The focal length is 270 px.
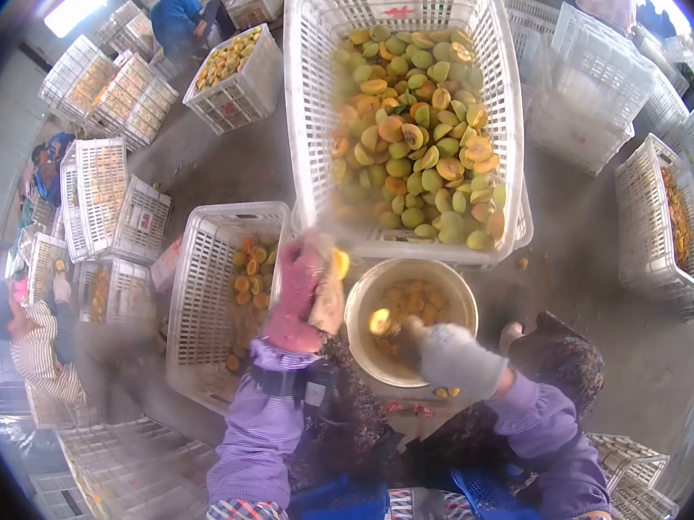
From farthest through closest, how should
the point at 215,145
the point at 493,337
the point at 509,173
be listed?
the point at 215,145 > the point at 493,337 > the point at 509,173

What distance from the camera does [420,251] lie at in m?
0.424

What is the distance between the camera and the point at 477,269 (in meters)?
0.708

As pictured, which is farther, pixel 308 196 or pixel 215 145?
pixel 215 145

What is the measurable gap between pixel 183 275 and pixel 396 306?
0.588 meters

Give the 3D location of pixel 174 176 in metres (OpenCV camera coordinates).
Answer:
(-0.872, -0.418, 1.087)

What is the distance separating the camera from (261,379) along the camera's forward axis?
267mm

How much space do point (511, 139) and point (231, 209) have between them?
0.627 metres

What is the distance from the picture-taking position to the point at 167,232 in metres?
1.061

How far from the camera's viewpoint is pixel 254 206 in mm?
601

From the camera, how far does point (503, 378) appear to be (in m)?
0.239

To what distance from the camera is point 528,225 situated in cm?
43.8

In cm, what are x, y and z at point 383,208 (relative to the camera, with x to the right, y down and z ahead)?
(7.8, -10.9, 55.2)

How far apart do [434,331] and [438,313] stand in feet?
1.260

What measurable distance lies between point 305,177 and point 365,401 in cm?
39.0

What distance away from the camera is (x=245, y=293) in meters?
0.775

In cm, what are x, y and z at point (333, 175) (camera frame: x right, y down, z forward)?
(-2.8, -17.1, 52.2)

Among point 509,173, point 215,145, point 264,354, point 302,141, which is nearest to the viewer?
point 264,354

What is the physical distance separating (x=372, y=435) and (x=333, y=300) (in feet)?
0.895

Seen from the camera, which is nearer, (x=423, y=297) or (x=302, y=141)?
(x=302, y=141)

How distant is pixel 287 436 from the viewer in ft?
0.901

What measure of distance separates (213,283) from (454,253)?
0.688 m

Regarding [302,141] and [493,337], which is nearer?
[302,141]
